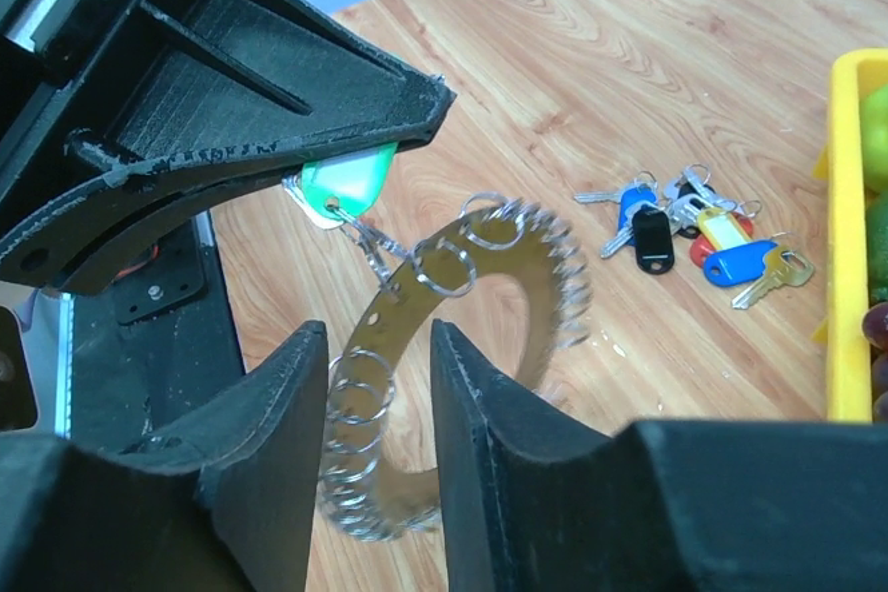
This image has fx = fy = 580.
width check, the green tag located at (x=345, y=178) vs 1.1 centimetres: is it wider
=> yes
